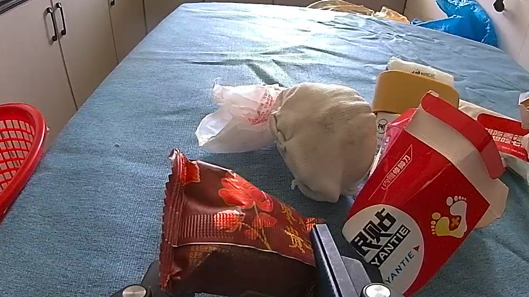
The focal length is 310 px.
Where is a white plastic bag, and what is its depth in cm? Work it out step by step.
Location: (233, 118)
Opposite edges: (238, 152), (240, 85)
Size in the image = sqrt((240 - 238)**2 + (152 - 85)**2) = 67 px
Actual size ~ 4.2 cm
Distance = focal length * actual size / size in the image = 310 * 4.2 / 67 = 19.4 cm
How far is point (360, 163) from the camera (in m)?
0.156
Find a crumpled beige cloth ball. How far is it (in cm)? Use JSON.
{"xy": [325, 139], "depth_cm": 15.5}
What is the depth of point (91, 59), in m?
1.153
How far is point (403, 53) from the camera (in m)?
0.401
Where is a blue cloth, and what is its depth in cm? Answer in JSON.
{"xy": [258, 42], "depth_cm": 38.5}
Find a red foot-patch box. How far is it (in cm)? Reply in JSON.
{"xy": [422, 205], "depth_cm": 12.6}
